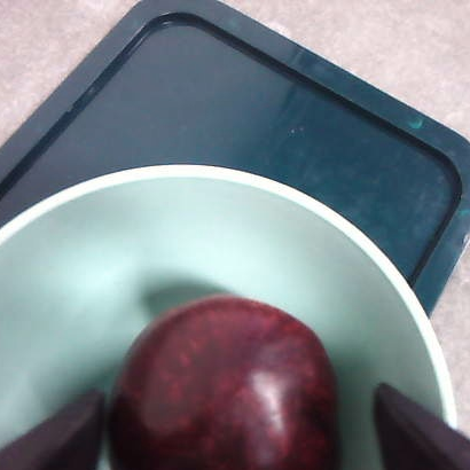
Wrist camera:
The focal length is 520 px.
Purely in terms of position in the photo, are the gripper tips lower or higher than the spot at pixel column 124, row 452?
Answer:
higher
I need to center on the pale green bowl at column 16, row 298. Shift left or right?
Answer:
left
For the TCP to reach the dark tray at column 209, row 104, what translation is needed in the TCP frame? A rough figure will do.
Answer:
1 centimetre to the left / 6 centimetres up / 12 centimetres forward
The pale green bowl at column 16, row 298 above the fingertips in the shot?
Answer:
yes
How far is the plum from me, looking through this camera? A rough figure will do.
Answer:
about 11 centimetres
